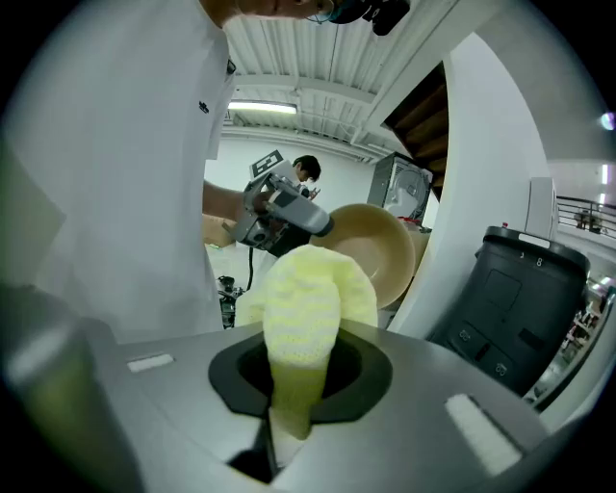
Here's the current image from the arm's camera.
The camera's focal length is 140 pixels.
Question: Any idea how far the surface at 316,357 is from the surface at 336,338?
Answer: 1.6 cm

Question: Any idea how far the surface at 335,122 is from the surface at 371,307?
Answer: 314.6 cm

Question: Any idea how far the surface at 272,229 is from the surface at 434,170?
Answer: 249.3 cm

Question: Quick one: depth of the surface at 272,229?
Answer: 22.4 cm

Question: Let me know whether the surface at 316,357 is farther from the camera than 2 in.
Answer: yes

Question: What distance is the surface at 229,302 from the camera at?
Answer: 126.4 cm

